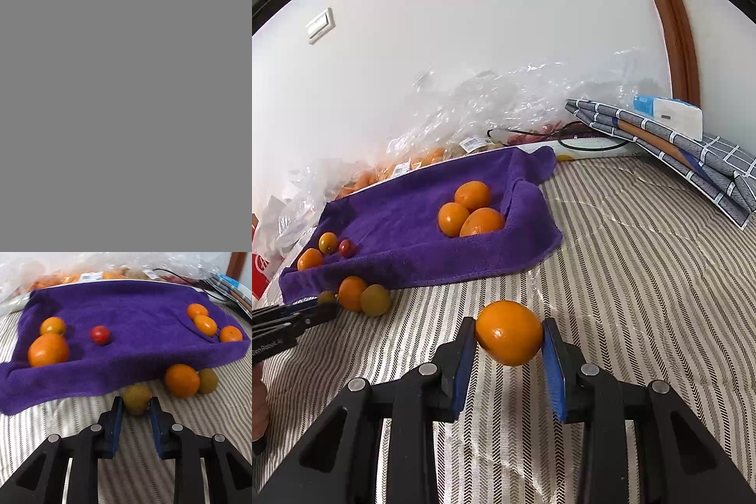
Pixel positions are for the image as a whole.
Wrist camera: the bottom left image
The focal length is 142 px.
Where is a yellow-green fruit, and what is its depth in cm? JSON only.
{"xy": [136, 400], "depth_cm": 11.4}
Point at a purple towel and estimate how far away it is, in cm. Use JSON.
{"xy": [133, 325], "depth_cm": 20.1}
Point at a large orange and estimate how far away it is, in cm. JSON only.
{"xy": [48, 349], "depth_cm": 11.1}
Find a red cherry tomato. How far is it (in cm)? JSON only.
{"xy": [100, 335], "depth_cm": 15.7}
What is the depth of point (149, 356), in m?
0.123
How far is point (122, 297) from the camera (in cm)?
25.7
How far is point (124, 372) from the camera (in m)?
0.123
